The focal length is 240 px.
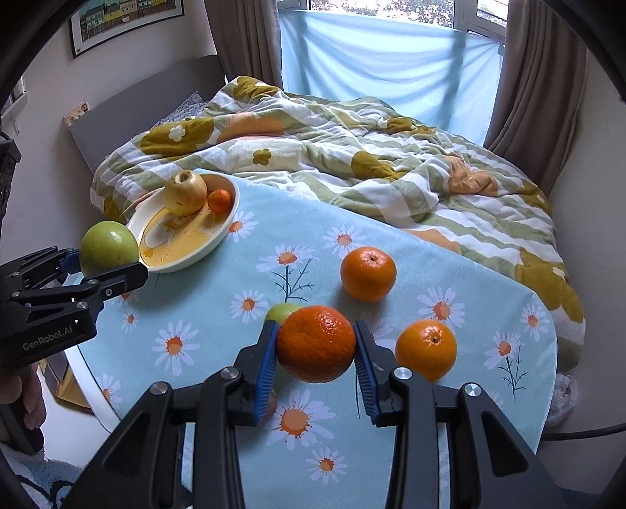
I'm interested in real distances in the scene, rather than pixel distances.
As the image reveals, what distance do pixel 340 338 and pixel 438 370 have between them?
0.132m

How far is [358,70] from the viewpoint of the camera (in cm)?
104.1

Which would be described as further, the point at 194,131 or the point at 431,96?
the point at 431,96

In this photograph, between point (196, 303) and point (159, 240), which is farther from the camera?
point (159, 240)

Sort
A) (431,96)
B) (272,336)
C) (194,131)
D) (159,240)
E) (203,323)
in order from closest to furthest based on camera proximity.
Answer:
(272,336), (203,323), (159,240), (194,131), (431,96)

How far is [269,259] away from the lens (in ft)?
0.948

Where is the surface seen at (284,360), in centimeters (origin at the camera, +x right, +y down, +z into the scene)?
(-1.3, 4.0, 9.8)

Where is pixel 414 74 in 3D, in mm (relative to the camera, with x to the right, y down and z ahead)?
(561, -1067, 916)

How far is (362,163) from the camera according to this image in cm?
64.9

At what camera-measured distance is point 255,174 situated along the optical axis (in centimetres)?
71.3

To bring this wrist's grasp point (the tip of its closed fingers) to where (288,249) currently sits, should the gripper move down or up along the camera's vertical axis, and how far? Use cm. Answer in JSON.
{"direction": "up", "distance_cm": 5.8}

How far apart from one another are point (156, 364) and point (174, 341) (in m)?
0.037

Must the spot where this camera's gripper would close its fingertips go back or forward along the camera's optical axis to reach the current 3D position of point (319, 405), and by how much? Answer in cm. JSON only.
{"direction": "forward", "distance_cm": 6.4}

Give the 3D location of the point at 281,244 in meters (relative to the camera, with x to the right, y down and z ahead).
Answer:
(-0.041, -0.029, 0.302)

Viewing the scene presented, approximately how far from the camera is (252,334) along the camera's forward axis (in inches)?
9.28

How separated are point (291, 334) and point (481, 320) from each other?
0.245 metres

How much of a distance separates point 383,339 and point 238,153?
75.6 cm

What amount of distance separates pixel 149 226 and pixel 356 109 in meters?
1.044

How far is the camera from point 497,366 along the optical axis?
0.193 m

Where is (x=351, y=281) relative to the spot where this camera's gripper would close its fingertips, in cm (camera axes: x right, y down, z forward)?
(3.6, -2.3, 10.2)

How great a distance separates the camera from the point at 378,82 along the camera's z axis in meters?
1.053

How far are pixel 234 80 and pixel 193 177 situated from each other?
100.0 centimetres

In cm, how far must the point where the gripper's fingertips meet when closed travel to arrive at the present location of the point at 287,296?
13.4

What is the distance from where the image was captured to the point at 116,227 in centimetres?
12.9

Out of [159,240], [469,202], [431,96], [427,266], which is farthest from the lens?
[431,96]

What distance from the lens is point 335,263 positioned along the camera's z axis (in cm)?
28.2

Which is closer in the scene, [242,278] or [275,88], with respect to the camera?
[242,278]
